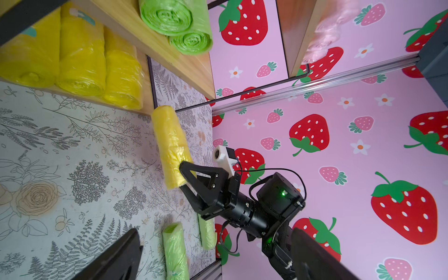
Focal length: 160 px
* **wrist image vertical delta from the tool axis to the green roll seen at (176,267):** 29.5 cm down
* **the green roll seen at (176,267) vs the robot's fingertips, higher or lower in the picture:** Lower
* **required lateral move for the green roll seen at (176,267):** Left
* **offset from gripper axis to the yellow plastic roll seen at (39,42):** 19.3 cm to the left; 10.5 cm up
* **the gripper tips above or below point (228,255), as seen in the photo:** Above
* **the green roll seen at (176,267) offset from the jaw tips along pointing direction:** 13.3 cm
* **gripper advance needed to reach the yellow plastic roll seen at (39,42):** 13.6 cm
